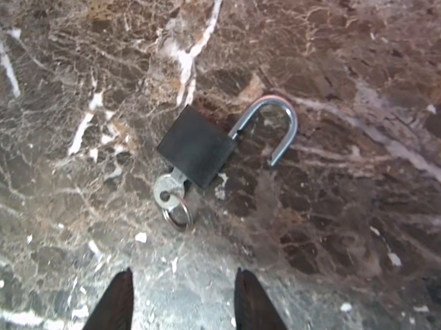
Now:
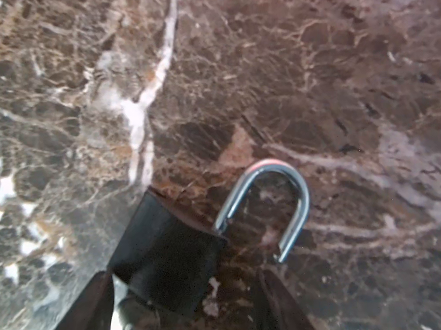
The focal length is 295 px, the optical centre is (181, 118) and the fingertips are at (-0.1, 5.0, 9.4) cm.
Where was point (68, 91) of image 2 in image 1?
[144, 42]
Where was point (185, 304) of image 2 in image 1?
[203, 179]
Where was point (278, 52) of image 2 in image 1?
[289, 27]
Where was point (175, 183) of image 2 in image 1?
[206, 108]
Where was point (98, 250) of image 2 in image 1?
[150, 146]
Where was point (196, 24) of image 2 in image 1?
[235, 4]
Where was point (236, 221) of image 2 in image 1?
[244, 138]
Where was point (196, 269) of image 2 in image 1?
[212, 155]
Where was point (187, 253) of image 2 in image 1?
[208, 145]
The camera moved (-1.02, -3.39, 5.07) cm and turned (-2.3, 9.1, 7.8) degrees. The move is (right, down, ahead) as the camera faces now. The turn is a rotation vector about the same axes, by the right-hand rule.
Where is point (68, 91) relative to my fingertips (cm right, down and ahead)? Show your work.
Same point in image 1: (144, 42)
Lens distortion: small
Without the rotation = (144, 42) rotated by (2.3, -9.1, -7.8) degrees = (83, 36)
Parallax in y = 36 - 91 = -55 px
Pixels from centre = 36 - 118 = -82 px
Depth = (focal length × move down - pixels from centre × move ahead) / parallax = (295 × (-3.39) - (-82) × 5.07) / (-55) = (-1000.05 - (-415.74)) / (-55) = -584.31 / (-55) = 10.6 cm
Right of the camera = (x - centre x) × depth / focal length = (68 - 181) × 10.6 / 295 = -4.1 cm
Down from the camera = (y - centre y) × depth / focal length = (91 - 118) × 10.6 / 295 = -1.0 cm
From the fingertips = (right, down, depth) - fingertips = (-4.1, -1.0, 10.6) - (-0.1, 5.0, 9.4) = (-4.0, -6.0, 1.2) cm
If I closed now, would that point be between the fingertips? no
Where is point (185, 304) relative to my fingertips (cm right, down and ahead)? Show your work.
Same point in image 1: (203, 179)
Lens distortion: small
Without the rotation = (203, 179) rotated by (2.3, -9.1, -7.8) degrees = (163, 166)
Parallax in y = 166 - 304 = -138 px
Pixels from centre = 166 - 118 = 48 px
Depth = (focal length × move down - pixels from centre × move ahead) / parallax = (295 × (-3.39) - 48 × 5.07) / (-138) = (-1000.05 - 243.36) / (-138) = -1243.41 / (-138) = 9.0 cm
Right of the camera ≈ 0.2 cm
Down from the camera ≈ 5.3 cm
From the fingertips = (right, down, depth) - fingertips = (0.2, 5.3, 9.0) - (-0.1, 5.0, 9.4) = (0.3, 0.3, -0.4) cm
If I closed now, would that point be between the fingertips? yes
